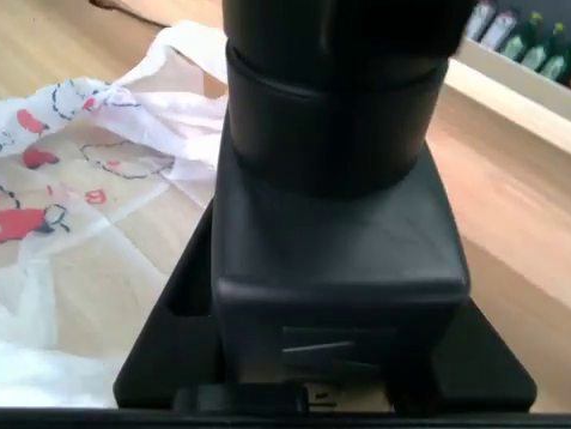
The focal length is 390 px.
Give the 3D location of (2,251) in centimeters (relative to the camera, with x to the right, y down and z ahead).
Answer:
(-18.8, 2.4, 25.2)

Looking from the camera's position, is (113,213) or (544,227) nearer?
(113,213)

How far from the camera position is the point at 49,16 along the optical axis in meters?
0.538

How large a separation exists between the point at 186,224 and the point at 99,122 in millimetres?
126

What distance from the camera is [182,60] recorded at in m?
0.343

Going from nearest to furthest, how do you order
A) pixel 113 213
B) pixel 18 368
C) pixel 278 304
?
pixel 278 304 → pixel 18 368 → pixel 113 213

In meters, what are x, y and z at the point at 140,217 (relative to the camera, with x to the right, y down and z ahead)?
(-0.120, 0.002, 0.320)

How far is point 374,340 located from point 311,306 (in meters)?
0.015

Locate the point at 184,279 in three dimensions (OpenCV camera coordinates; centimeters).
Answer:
(-2.2, 1.4, 8.5)

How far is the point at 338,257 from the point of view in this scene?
0.200 feet

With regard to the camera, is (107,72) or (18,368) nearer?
(18,368)

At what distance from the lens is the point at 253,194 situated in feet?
0.222

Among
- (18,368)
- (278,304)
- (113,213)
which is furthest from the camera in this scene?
(113,213)

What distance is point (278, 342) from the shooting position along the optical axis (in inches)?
2.59

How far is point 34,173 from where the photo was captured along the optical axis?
0.308 metres

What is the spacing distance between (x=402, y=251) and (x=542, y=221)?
1.315ft

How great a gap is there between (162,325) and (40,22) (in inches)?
23.98

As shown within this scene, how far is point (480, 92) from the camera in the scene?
11.23 inches

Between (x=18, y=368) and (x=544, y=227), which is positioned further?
(x=544, y=227)

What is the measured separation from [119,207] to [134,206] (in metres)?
0.013

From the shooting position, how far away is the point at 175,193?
35.3 cm

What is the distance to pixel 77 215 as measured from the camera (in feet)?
0.970

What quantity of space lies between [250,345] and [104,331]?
0.212 m
